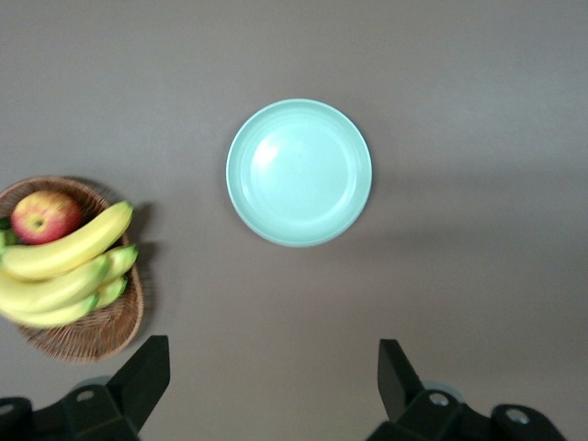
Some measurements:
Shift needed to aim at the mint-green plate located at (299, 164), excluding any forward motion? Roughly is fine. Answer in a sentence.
The offset is 0.01 m right and 0.12 m up.
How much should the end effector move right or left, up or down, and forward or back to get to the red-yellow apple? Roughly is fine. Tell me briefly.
Estimate: 0.31 m left, 0.05 m up and 0.30 m forward.
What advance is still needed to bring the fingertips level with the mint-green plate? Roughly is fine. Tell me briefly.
About 0.35 m along the axis.
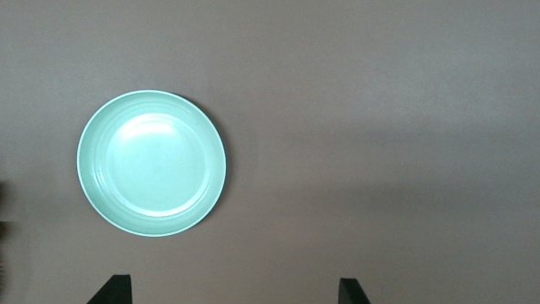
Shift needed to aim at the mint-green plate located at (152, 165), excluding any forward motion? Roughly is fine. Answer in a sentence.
The offset is 0.14 m left and 0.03 m up.
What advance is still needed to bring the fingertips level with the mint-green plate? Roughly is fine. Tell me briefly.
About 0.33 m along the axis.
